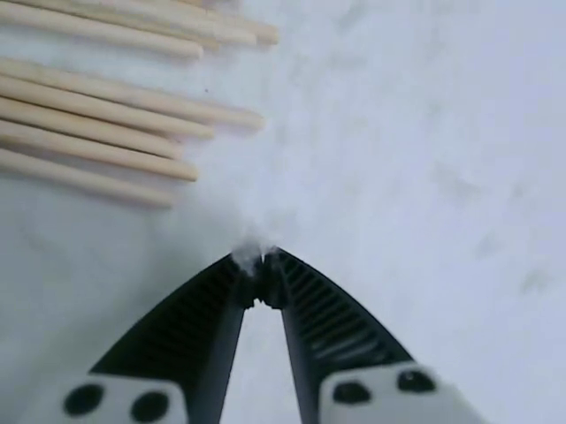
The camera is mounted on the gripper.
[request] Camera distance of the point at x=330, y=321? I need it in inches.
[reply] Its depth is about 3.8 inches.
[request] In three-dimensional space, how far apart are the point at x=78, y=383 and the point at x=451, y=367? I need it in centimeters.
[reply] Around 13.9 centimeters, point to point.
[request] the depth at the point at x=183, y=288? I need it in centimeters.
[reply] Its depth is about 11.1 centimeters.
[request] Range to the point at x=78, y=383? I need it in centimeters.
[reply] 7.7 centimeters.
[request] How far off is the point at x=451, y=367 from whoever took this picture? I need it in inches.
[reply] Close to 6.3 inches.
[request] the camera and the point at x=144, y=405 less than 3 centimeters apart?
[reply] no
